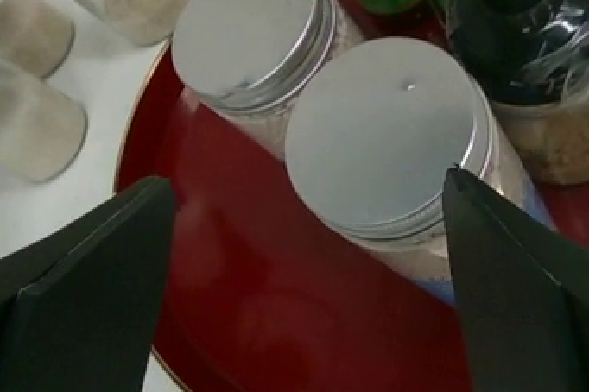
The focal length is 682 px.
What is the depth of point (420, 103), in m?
0.183
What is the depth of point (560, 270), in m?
0.088
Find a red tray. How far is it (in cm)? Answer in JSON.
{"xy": [274, 337], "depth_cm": 33.6}
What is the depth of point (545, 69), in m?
0.221
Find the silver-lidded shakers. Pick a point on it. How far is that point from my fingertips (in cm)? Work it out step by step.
Where the fingertips would meet: pixel (306, 189), depth: about 14.9 cm
Silver-lidded shakers: pixel (379, 138), depth: about 18.4 cm
Forward = object depth - fingertip depth = 18.4 - 14.9 = 3.5 cm
Right of the fingertips: about 1.8 cm
Down from the fingertips: about -0.9 cm
Straight-line distance = sqrt(forward^2 + right^2 + down^2) = sqrt(3.5^2 + 1.8^2 + (-0.9)^2) = 4.0 cm
